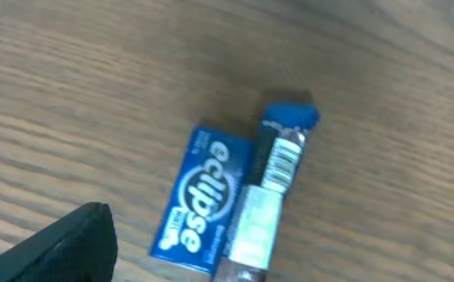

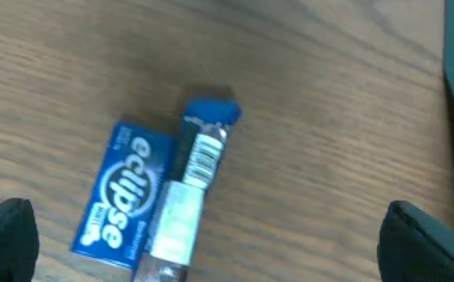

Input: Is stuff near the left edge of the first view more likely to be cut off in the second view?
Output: Yes
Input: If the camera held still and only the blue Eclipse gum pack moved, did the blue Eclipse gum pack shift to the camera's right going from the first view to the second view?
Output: No
